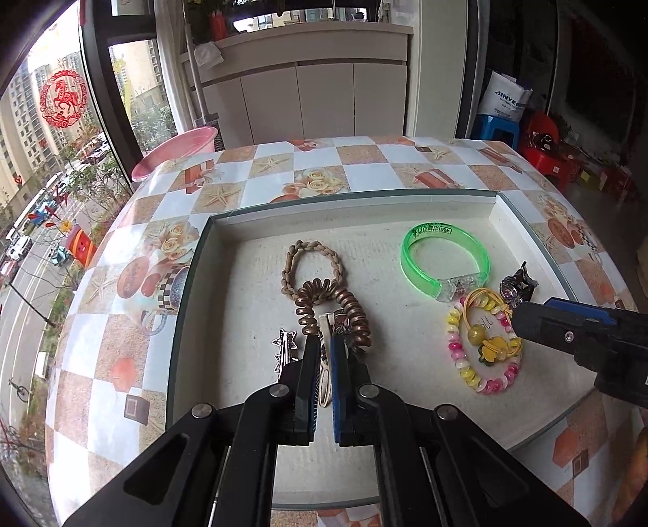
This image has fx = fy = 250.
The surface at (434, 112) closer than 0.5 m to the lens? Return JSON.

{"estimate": false}

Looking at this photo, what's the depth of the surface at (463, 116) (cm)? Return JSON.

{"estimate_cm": 101.2}

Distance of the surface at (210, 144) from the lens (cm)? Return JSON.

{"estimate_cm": 74.7}

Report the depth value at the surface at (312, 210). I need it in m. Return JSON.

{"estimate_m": 0.209}

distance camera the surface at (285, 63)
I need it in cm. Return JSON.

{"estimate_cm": 88.4}

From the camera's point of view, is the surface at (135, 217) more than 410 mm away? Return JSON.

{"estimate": false}

